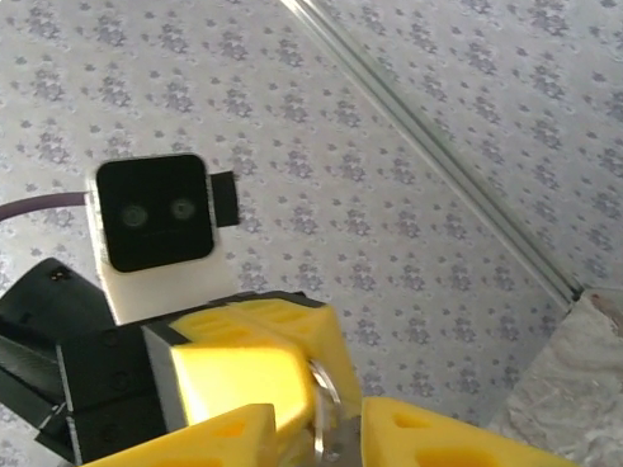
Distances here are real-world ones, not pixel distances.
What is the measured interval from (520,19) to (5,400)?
56.4 centimetres

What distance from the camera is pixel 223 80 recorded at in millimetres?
743

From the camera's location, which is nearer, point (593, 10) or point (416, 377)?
point (593, 10)

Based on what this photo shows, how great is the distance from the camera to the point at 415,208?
2.672ft

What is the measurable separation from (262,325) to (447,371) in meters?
0.747

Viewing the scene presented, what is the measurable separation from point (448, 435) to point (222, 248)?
14.2 centimetres

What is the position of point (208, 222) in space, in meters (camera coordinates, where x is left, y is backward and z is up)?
(0.040, -0.195, 0.004)

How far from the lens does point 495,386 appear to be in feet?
2.764

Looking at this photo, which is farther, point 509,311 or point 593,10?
point 509,311

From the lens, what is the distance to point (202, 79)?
2.411ft

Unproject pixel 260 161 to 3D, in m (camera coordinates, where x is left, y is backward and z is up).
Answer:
(0.077, -0.753, 0.109)

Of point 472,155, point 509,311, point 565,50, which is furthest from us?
point 509,311

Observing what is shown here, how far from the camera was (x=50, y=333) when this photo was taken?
9.01 inches

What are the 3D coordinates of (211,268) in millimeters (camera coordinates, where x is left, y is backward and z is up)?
(40, -197, -14)

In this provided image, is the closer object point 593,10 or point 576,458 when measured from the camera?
point 593,10

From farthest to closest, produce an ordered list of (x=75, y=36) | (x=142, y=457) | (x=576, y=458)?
(x=75, y=36), (x=576, y=458), (x=142, y=457)

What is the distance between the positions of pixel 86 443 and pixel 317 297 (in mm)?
614

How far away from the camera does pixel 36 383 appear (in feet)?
0.754

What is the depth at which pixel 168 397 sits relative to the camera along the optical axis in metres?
0.143

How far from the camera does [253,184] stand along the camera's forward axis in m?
0.748

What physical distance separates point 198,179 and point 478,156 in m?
0.668

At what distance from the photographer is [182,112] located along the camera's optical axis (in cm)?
72.6
